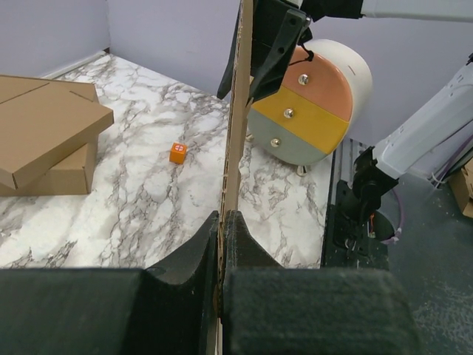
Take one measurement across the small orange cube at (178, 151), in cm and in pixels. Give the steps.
Real span ≈ 4.2 cm
Opposite edges: (175, 164), (180, 144)
Span in the image = √((180 - 175)² + (164 - 144)²) = 21 px
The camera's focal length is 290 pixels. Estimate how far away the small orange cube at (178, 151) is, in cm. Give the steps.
Depth = focal length · real span / span in the image = 290 · 4.2 / 21 = 58.0 cm
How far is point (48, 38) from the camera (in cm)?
67.5
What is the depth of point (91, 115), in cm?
49.0
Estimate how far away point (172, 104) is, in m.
0.745
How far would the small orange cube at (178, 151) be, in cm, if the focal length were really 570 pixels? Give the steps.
Depth = focal length · real span / span in the image = 570 · 4.2 / 21 = 114.0 cm
